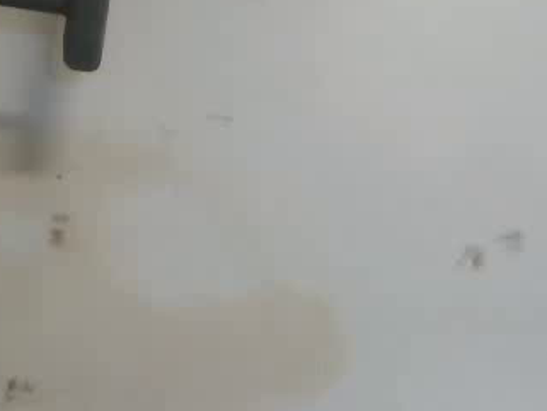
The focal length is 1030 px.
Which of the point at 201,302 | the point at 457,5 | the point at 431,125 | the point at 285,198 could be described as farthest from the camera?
the point at 457,5

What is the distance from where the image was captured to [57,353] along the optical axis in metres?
0.405

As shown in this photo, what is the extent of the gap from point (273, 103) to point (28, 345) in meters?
0.164

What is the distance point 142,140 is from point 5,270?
0.088 meters

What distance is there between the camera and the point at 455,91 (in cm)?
50.3

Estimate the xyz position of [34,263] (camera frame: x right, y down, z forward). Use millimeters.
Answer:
(-99, 24, 425)

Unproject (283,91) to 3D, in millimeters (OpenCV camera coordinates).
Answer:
(5, -54, 491)

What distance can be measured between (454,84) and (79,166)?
18.4cm

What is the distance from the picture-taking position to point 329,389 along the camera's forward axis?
41.2cm

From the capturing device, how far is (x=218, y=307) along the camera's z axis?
42.5 cm

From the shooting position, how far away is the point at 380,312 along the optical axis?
43.4 centimetres

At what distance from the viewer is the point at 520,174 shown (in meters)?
0.481

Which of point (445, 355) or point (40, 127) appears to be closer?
point (445, 355)

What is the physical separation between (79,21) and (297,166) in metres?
0.118

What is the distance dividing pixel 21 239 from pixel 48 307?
0.114 feet

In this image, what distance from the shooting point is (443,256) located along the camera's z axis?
1.484ft

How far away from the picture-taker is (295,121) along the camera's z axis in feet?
1.580

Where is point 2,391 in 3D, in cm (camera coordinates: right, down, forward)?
(-10.5, 7.2, 39.3)

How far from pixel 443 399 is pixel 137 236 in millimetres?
145

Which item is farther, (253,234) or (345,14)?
(345,14)

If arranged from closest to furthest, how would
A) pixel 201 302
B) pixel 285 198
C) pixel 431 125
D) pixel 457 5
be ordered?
pixel 201 302 < pixel 285 198 < pixel 431 125 < pixel 457 5

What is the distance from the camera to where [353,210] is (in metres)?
0.459

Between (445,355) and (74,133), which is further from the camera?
(74,133)
